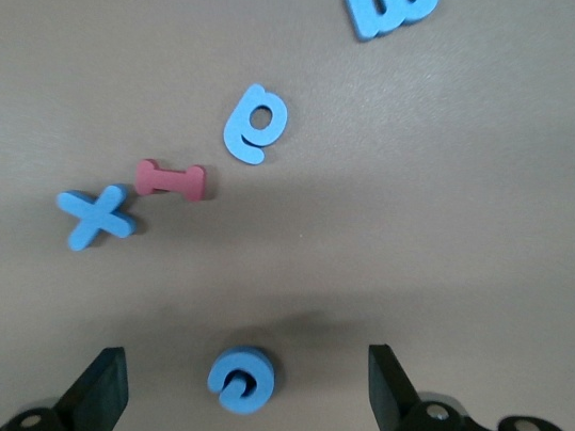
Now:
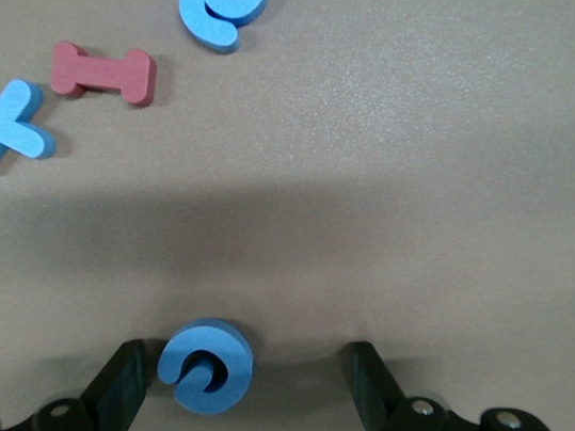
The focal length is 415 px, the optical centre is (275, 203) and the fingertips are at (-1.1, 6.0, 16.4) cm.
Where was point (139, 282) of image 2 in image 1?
[192, 320]
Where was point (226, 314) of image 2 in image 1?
[256, 342]
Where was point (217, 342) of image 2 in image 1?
[249, 363]
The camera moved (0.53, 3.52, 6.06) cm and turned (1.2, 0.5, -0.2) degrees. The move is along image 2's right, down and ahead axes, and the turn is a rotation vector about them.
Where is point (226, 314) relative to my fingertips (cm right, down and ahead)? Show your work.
In image 1: (256, 342)
Lens distortion: small
With the camera's turn undone = (256, 342) rotated by (-1.2, -0.5, 0.2) degrees = (252, 352)
Shift in y = 352 - 314 = 38 px
Pixels from centre = 352 - 203 = 149 px
Depth = (focal length * move down - pixels from centre * move ahead) / shift = (415 * 3.52 - 149 * 6.06) / 38 = (1460.8 - 902.94) / 38 = 557.86 / 38 = 14.7 cm
Right of the camera = (x - centre x) * depth / focal length = (226 - 275) * 14.7 / 415 = -1.7 cm
Down from the camera = (y - centre y) * depth / focal length = (314 - 203) * 14.7 / 415 = 3.9 cm
Offset = (right, down, depth) - fingertips = (-1.7, 3.9, 14.7) - (-1.1, 6.0, 16.4) = (-0.6, -2.1, -1.7) cm
If I closed now, would that point be between the fingertips? no
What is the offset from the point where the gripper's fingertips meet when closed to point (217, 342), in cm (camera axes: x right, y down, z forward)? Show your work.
In image 1: (249, 363)
Lens distortion: small
With the camera's turn undone = (249, 363) rotated by (-1.2, -0.5, 0.2) degrees = (245, 373)
Shift in y = 373 - 342 = 31 px
Pixels from centre = 373 - 203 = 170 px
Depth = (focal length * move down - pixels from centre * move ahead) / shift = (415 * 3.52 - 170 * 6.06) / 31 = (1460.8 - 1030.2) / 31 = 430.6 / 31 = 13.9 cm
Right of the camera = (x - centre x) * depth / focal length = (217 - 275) * 13.9 / 415 = -1.9 cm
Down from the camera = (y - centre y) * depth / focal length = (342 - 203) * 13.9 / 415 = 4.7 cm
Offset = (right, down, depth) - fingertips = (-1.9, 4.7, 13.9) - (-1.1, 6.0, 16.4) = (-0.8, -1.3, -2.5) cm
If I closed now, would that point be between the fingertips? maybe
